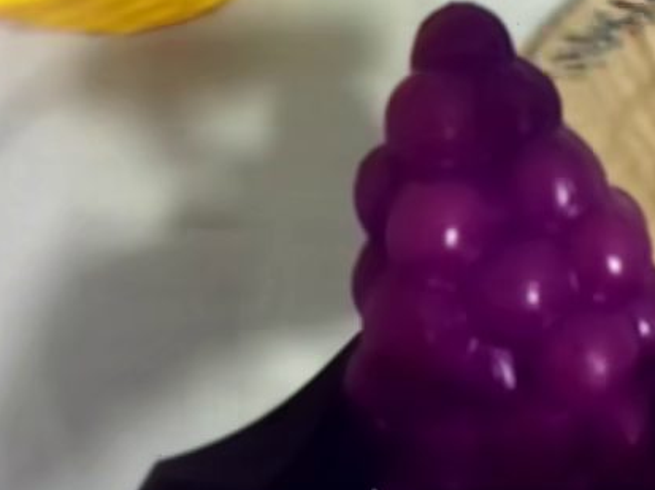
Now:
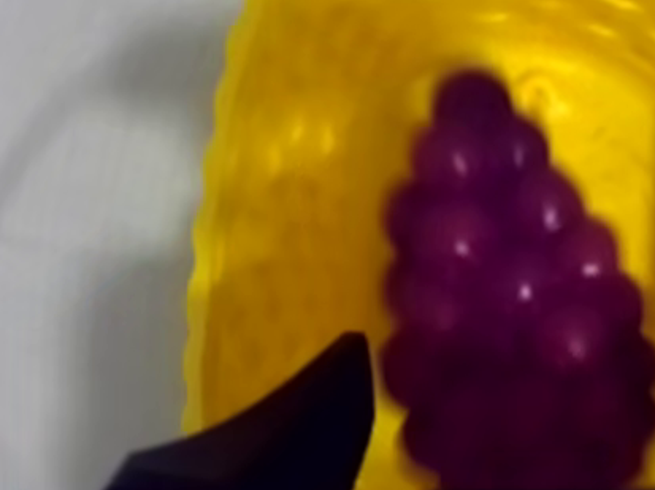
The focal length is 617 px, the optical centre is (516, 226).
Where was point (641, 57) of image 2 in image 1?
out of view
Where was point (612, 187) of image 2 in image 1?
out of view
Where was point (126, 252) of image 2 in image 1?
out of view
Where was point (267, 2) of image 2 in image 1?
out of view
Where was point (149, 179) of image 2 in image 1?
out of view
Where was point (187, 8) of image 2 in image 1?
out of view
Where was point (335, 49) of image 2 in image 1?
out of view
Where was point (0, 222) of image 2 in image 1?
out of view
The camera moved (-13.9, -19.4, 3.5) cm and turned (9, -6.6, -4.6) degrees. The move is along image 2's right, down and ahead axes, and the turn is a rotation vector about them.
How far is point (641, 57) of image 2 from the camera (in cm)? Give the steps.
In image 1: out of view, so can't triangulate
Estimated depth ≈ 24.5 cm
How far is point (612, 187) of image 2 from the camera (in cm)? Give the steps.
In image 1: out of view, so can't triangulate
Estimated depth ≈ 26.3 cm
